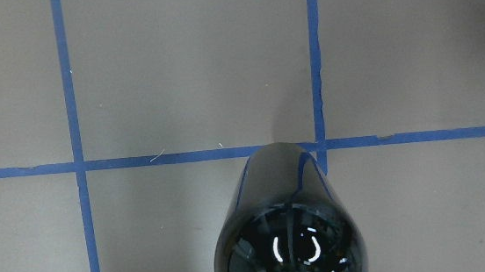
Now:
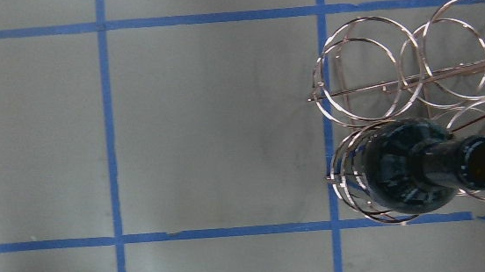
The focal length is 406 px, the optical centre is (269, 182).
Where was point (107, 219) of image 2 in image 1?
[309, 121]
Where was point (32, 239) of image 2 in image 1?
[220, 147]
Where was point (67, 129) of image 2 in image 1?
[261, 14]
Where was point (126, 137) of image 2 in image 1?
[332, 22]
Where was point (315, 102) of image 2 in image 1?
out of view
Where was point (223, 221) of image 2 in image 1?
[445, 121]
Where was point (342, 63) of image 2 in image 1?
out of view
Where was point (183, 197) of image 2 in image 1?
[398, 94]
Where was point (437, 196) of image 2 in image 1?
out of view
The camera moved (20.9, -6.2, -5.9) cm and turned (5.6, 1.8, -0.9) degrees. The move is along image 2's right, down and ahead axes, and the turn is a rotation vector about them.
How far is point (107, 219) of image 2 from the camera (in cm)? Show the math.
In image 1: (309, 121)
Lens distortion: small
Corrected for the turn = (309, 121) rotated by (-5.6, -1.8, 0.9) degrees = (296, 162)
Shift in x = 296 − 107 = 189 px
Pixels from centre = 296 − 269 = 27 px
Depth = (focal length × move right − pixels from centre × move ahead) / shift = (406 × 20.9 − 27 × (-5.9)) / 189 = (8485.4 − (-159.3)) / 189 = 8644.7 / 189 = 45.7 cm
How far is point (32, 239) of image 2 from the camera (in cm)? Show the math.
In image 1: (220, 147)
Lens distortion: small
Corrected for the turn = (220, 147) rotated by (-5.6, -1.8, 0.9) degrees = (207, 186)
Shift in x = 207 − 32 = 175 px
Pixels from centre = 207 − 269 = -62 px
Depth = (focal length × move right − pixels from centre × move ahead) / shift = (406 × 20.9 − (-62) × (-5.9)) / 175 = (8485.4 − 365.8) / 175 = 8119.6 / 175 = 46.4 cm
